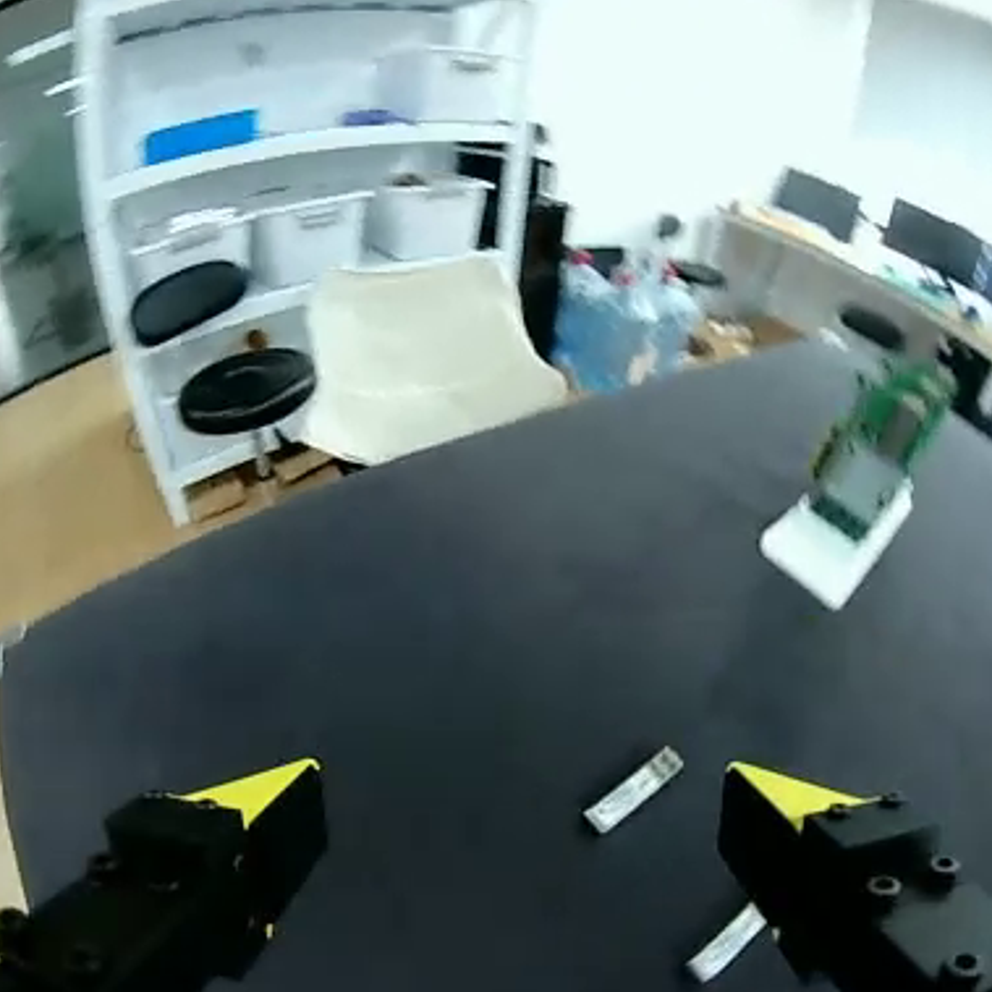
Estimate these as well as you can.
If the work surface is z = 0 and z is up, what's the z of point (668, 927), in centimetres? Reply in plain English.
Measured up from the work surface, point (668, 927) is at 0.0 centimetres.
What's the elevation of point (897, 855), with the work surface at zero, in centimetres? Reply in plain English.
Measured up from the work surface, point (897, 855) is at 18.6 centimetres.
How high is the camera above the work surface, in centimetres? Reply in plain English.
The camera is 25.3 centimetres above the work surface.
